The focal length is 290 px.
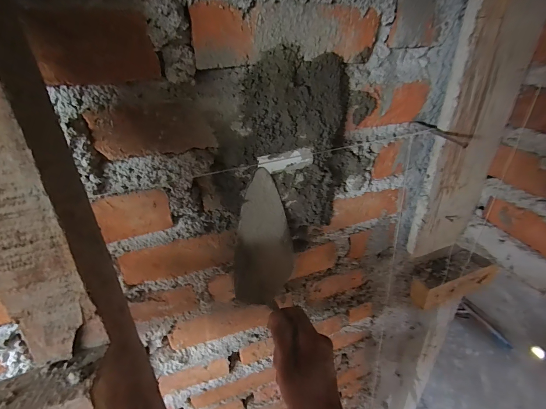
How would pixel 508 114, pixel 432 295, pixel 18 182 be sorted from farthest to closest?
pixel 432 295
pixel 508 114
pixel 18 182

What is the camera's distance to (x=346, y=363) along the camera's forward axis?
64.9 cm

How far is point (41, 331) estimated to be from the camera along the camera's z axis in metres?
0.19

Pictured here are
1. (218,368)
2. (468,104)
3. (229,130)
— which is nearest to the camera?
(229,130)

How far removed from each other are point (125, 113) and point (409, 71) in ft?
1.09

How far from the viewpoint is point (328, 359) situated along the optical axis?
32.7cm

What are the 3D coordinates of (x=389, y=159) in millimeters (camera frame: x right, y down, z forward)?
(163, -63, 409)

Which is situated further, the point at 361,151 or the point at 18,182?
the point at 361,151

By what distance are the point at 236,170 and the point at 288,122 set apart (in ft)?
0.25

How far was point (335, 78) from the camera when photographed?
0.32m

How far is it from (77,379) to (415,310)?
2.106ft

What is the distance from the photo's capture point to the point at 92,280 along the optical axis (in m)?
0.20

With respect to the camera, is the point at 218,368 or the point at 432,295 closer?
the point at 218,368

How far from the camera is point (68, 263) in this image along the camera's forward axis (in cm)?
18.2

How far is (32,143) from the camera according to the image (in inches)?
6.62

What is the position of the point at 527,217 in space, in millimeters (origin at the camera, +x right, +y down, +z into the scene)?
(370, 18, 423)

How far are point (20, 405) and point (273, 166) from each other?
266 mm

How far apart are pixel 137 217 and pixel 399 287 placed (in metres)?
0.49

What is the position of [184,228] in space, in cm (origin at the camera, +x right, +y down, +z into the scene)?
(-10.8, 3.0, 35.5)

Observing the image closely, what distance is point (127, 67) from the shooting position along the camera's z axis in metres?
0.26

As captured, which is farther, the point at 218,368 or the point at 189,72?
the point at 218,368

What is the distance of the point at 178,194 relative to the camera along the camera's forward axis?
12.89 inches

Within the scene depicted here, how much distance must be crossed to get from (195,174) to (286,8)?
18.7 centimetres
